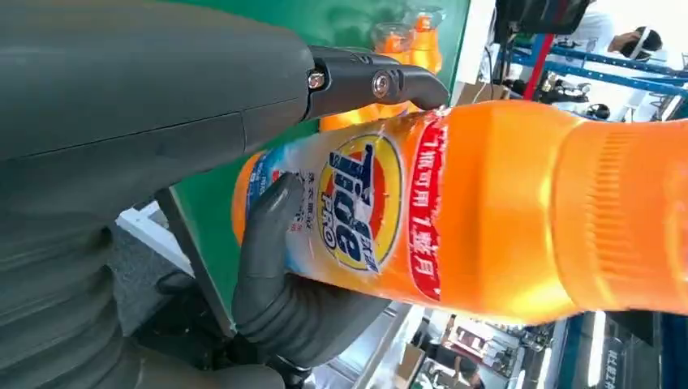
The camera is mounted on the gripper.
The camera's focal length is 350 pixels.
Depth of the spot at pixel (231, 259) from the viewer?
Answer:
The spot at pixel (231, 259) sits about 40.3 centimetres away.
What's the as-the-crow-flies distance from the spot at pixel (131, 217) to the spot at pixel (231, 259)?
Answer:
I get 69.9 centimetres.
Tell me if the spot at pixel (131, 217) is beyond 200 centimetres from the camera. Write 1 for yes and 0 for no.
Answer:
0
